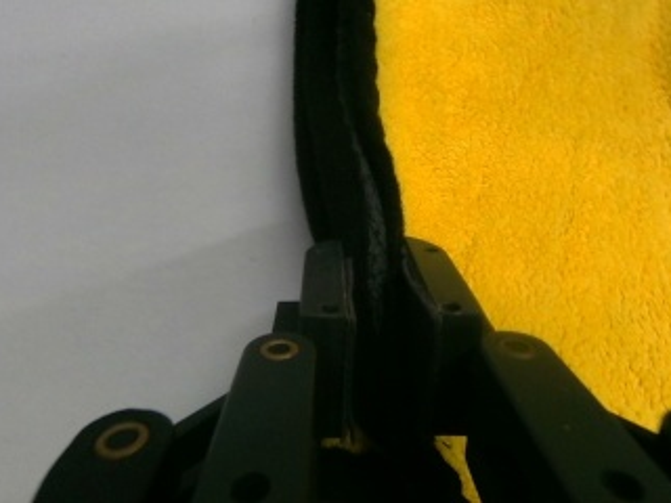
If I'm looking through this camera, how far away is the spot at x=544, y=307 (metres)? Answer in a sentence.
From the viewpoint of this photo, the spot at x=544, y=307 is 0.107 metres away.

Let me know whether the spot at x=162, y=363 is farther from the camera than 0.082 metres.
Yes

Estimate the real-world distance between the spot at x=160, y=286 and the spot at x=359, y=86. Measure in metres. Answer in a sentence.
The actual distance between the spot at x=160, y=286 and the spot at x=359, y=86 is close to 0.071 metres.

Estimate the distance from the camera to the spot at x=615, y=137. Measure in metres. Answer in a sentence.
The spot at x=615, y=137 lies at roughly 0.154 metres from the camera.

